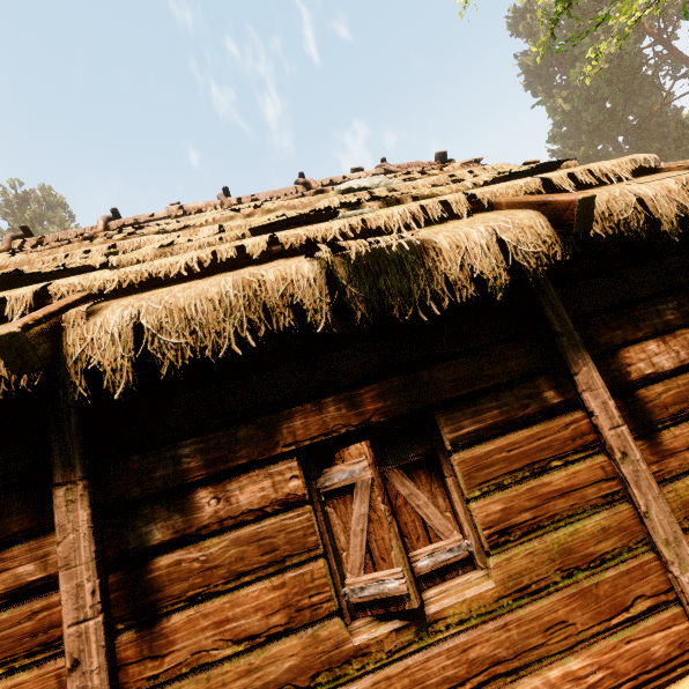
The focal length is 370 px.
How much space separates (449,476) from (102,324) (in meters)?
2.80

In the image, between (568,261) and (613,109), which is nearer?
(568,261)

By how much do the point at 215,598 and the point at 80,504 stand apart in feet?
3.65

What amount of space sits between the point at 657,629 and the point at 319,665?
238cm

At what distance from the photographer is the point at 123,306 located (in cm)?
282

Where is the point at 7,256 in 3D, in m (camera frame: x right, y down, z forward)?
(-5.06, -1.33, 5.66)

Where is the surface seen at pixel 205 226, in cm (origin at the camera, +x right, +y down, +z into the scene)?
(-208, -177, 556)

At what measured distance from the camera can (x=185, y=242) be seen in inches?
187

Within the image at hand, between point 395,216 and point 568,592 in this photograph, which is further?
point 395,216

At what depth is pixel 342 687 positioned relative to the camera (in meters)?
2.40

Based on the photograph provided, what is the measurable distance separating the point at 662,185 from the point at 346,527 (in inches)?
163

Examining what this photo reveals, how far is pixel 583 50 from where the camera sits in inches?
2099

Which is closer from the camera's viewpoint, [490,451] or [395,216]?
[490,451]

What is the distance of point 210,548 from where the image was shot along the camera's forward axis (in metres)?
2.58

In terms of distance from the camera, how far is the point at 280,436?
9.24 feet

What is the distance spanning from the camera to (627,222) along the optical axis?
10.6 ft

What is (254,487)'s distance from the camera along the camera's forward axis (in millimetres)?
2722

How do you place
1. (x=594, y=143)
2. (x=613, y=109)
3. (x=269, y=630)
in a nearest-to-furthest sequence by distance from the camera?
(x=269, y=630) < (x=613, y=109) < (x=594, y=143)

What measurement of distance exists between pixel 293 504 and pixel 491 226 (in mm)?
2733

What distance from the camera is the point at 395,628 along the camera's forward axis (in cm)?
250

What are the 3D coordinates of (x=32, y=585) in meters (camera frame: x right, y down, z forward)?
(-2.03, 1.57, 2.46)

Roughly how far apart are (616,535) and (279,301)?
3.11 m

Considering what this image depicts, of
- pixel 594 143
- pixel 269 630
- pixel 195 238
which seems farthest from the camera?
pixel 594 143
